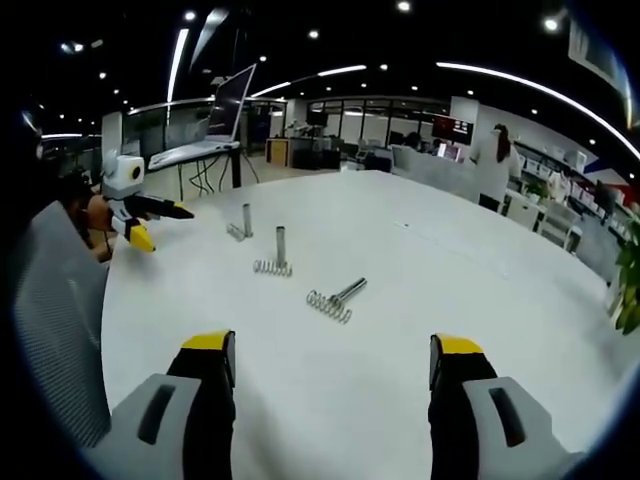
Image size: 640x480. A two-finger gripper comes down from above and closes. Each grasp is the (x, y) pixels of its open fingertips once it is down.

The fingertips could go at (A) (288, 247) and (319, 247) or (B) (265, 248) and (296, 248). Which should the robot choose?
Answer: B

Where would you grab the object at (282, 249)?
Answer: [[270, 241], [293, 256]]

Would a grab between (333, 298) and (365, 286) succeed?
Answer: No

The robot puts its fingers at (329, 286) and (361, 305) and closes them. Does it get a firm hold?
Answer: Yes

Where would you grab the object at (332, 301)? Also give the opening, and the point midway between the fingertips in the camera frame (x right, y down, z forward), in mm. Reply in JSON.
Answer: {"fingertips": [[340, 286], [358, 300]], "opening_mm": 32, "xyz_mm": [25, 60, 253]}

